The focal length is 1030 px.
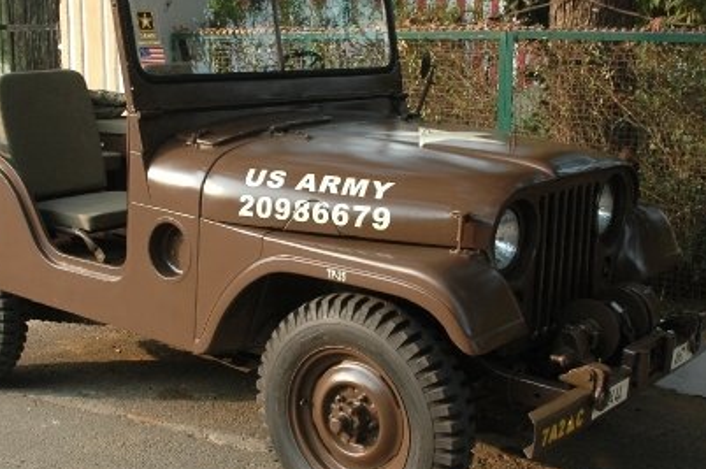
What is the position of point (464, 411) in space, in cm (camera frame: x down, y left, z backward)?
(55, -35, -321)

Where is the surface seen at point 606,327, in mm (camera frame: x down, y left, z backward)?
(315, -856, -3518)

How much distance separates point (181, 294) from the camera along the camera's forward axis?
380 cm

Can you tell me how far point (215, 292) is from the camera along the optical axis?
3.69 m

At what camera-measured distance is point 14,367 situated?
4.95m

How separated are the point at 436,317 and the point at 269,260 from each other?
0.69 metres

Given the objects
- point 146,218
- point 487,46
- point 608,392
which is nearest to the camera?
point 608,392

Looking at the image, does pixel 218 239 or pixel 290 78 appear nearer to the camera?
pixel 218 239

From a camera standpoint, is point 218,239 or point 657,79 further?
point 657,79

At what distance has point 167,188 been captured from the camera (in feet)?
12.5

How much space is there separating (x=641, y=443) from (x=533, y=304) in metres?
1.14

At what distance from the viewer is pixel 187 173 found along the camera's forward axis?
3.79 metres

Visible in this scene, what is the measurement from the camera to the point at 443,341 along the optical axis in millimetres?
3297

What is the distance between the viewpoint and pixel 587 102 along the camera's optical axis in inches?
230

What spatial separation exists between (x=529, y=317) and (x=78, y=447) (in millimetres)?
1908

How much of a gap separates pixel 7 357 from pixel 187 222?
4.70 ft

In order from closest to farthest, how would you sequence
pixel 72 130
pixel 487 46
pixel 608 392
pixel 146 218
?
pixel 608 392 → pixel 146 218 → pixel 72 130 → pixel 487 46

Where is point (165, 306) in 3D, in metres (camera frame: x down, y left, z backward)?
(0.27, 0.71, -3.87)

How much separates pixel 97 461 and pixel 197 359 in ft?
4.11

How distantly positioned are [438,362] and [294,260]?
60 centimetres

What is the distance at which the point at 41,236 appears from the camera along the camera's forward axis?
431 centimetres

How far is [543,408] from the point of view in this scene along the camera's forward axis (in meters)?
3.12

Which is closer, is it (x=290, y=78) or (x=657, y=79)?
(x=290, y=78)
